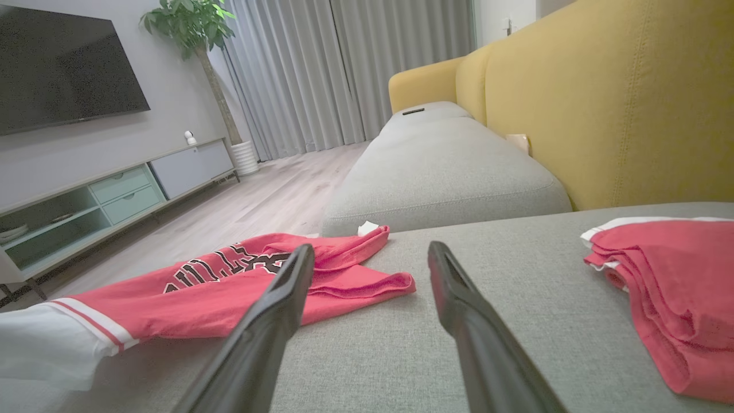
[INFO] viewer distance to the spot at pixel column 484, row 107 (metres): 1.5
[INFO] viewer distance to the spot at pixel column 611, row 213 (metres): 0.4
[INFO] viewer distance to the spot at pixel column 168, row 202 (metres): 2.2
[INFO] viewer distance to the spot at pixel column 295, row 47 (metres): 3.4
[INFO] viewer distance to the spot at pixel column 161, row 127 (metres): 2.6
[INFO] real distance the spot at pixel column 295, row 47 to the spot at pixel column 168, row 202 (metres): 2.4
